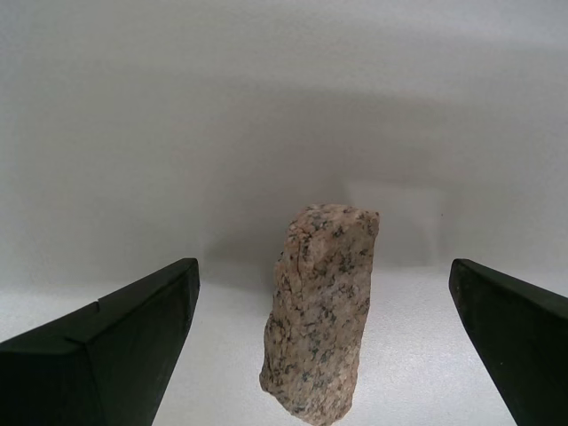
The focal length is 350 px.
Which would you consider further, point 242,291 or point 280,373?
point 242,291

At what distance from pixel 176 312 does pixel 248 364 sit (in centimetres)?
4.4

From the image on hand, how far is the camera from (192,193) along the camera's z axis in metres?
0.114

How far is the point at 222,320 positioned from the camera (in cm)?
11.9

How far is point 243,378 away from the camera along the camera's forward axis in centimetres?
12.2

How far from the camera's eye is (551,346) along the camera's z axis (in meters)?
0.070

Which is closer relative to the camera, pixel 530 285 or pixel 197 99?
pixel 530 285

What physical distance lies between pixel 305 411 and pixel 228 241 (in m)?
0.056

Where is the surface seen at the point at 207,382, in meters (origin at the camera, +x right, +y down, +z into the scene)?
(-0.030, 0.059, 0.122)

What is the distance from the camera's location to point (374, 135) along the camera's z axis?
0.113 m

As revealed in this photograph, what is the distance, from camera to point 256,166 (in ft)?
0.371

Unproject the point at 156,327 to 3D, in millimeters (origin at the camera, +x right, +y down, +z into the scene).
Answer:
(-31, 26, 80)

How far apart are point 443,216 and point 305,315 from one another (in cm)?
6.6

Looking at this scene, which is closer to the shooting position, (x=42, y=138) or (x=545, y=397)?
(x=545, y=397)

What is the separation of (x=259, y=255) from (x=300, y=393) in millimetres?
46

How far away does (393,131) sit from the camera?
0.113m

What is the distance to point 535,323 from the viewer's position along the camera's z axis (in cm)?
7.3

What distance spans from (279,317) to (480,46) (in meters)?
0.105

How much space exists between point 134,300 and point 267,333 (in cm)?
3.2

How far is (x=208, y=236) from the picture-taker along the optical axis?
0.116m

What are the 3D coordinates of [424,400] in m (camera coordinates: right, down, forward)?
(0.048, 0.068, 0.126)
